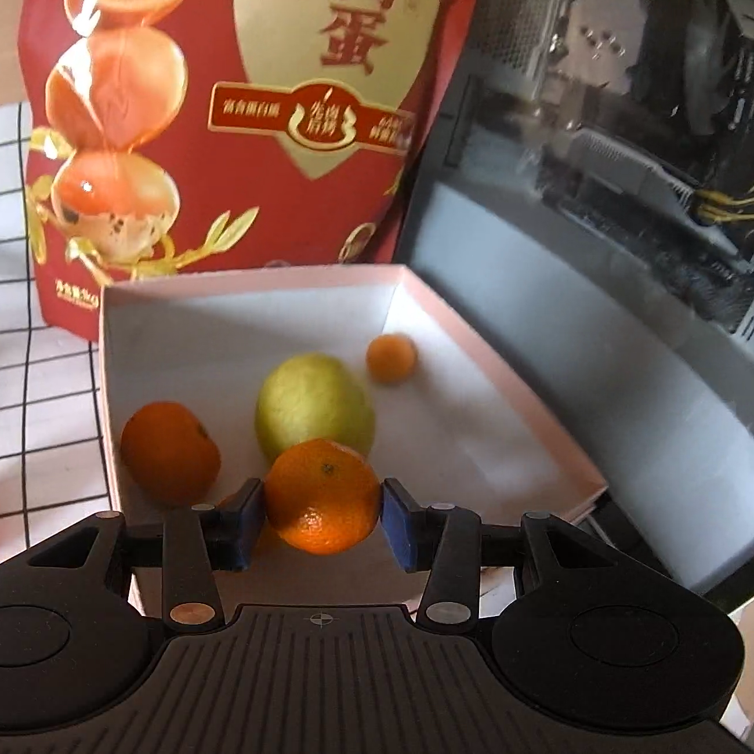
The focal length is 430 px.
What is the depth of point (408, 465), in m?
0.24
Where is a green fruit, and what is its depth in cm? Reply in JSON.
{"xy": [310, 399], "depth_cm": 18.9}
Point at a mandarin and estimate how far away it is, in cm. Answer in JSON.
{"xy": [171, 456], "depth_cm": 17.3}
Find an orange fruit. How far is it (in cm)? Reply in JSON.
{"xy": [319, 488], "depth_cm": 13.1}
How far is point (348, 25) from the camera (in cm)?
16.9
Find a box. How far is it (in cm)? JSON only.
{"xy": [464, 433], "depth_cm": 25.4}
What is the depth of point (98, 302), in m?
0.25
